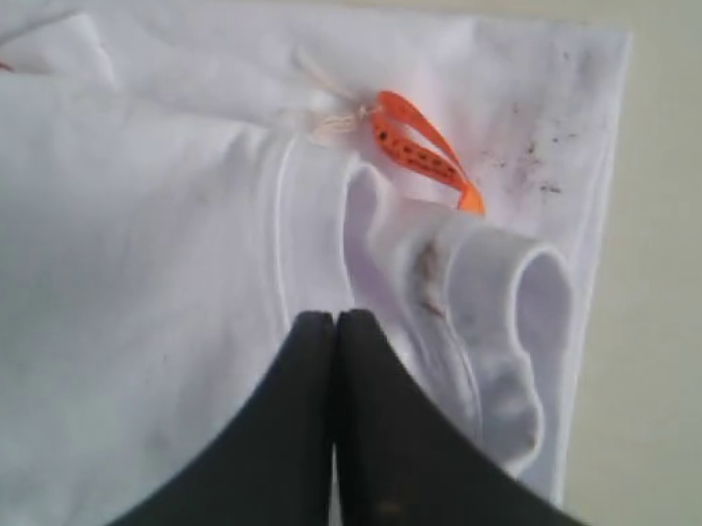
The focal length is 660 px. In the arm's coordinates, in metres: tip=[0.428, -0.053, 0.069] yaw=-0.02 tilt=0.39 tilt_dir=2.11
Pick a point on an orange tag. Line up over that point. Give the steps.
Orange tag: at (394, 112)
Spot straight below the gripper: (385, 272)
Gap right in the image ~ 0.001 m
Gap up in the image ~ 0.050 m
Image right, in the arm's axes = (cos(yaw), sin(yaw)) = (cos(-0.02), sin(-0.02)) = (1.000, -0.020)
Image up, in the arm's axes = (-sin(yaw), cos(yaw)) = (0.020, 1.000)
Move = gap right * image right + gap up * image up = 0.001 * (1.000, -0.020) + 0.050 * (0.020, 1.000) = (0.002, 0.050) m
Goal = tip + move = (0.428, -0.053) + (0.002, 0.050) = (0.430, -0.003) m
Length of the move = sqrt(0.002**2 + 0.050**2) = 0.050 m
Already lined up (within 0.02 m)? 0.050 >= 0.02, so no
